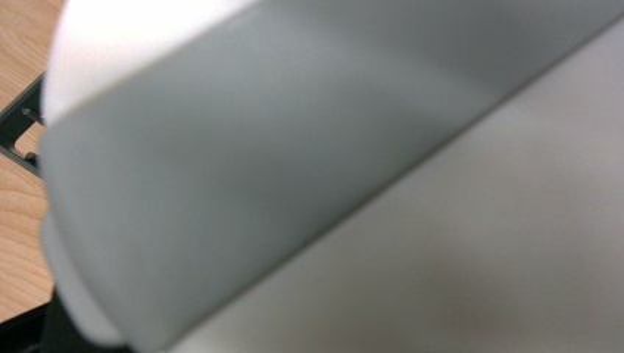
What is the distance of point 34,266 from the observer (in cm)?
19.9

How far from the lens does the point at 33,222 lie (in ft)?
0.69

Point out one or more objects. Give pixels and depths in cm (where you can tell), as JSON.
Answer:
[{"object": "rack", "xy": [21, 124], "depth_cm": 9.8}, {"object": "dish", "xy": [331, 183]}, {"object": "bench", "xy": [19, 221], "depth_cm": 21.2}]

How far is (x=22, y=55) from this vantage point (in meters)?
0.27

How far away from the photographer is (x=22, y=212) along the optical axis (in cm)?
21.4

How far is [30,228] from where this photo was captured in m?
0.21
